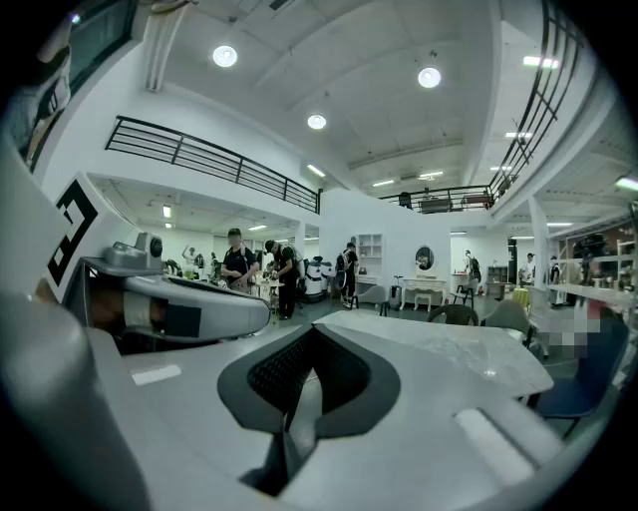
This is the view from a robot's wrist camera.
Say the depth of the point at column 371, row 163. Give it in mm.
It's 6201 millimetres away.
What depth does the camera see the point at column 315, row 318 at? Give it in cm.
About 267.8 centimetres from the camera.
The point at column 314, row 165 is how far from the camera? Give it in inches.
Approximately 217.0 inches.
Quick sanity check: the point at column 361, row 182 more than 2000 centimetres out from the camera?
no
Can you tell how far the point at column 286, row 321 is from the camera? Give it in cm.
Maybe 247.7 centimetres.
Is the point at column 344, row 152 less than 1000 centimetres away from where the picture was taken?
yes
